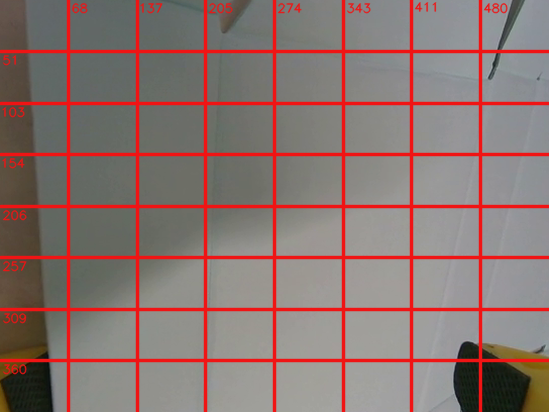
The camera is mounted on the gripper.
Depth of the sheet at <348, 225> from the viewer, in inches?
4.8 inches

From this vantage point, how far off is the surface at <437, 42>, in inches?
4.9 inches

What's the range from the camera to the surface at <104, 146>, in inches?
3.0 inches

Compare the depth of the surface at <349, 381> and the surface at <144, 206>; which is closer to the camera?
The surface at <144, 206>

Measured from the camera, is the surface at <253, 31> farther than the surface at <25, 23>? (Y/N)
Y

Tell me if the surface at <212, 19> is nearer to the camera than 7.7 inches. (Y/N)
Y

